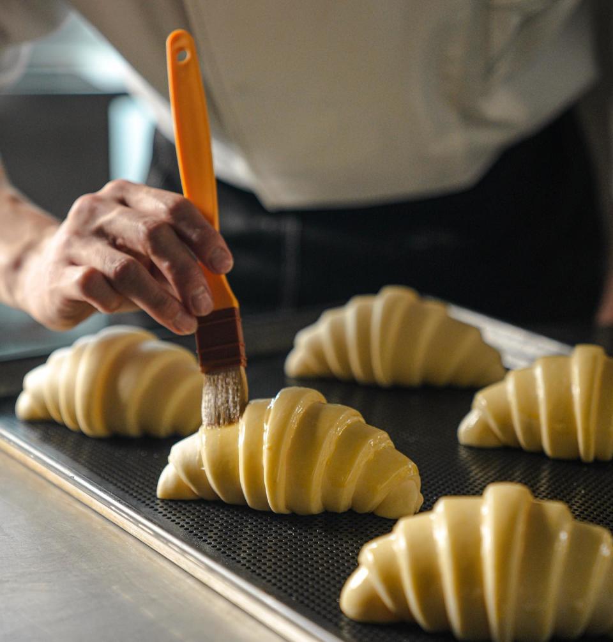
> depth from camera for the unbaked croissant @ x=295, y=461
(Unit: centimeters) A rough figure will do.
67 centimeters
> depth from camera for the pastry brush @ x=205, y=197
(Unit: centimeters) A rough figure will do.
70 centimeters
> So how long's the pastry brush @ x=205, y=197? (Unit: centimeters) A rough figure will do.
21 centimeters
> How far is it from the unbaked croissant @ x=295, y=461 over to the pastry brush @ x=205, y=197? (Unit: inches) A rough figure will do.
6 inches
